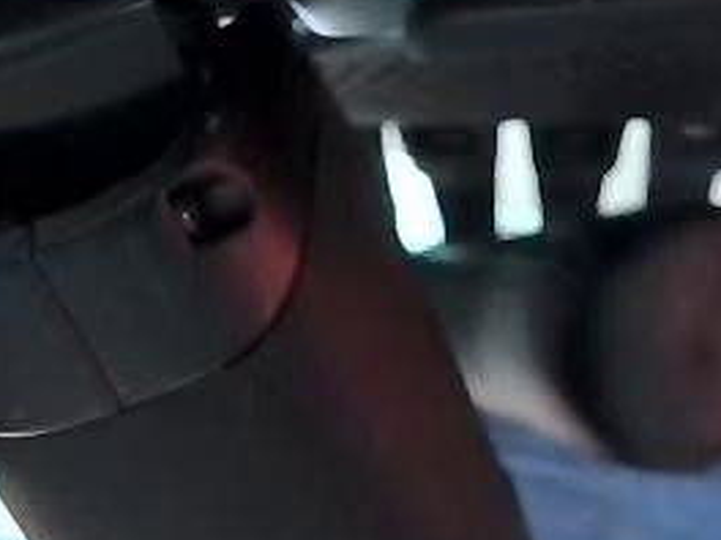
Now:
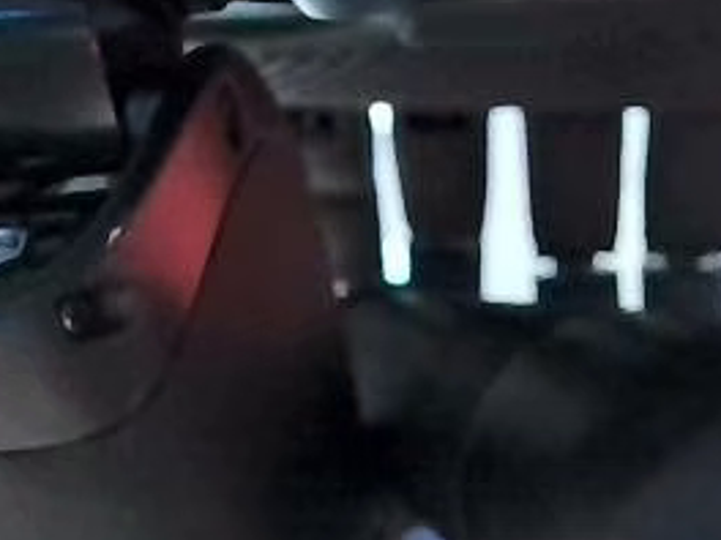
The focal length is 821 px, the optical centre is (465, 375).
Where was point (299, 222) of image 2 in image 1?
moved
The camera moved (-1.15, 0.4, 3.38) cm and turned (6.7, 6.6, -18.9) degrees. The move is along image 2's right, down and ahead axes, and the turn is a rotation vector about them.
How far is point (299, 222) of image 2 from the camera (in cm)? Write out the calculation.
In image 1: it moved, so can't triangulate
Depth by eye ≈ 7.2 cm
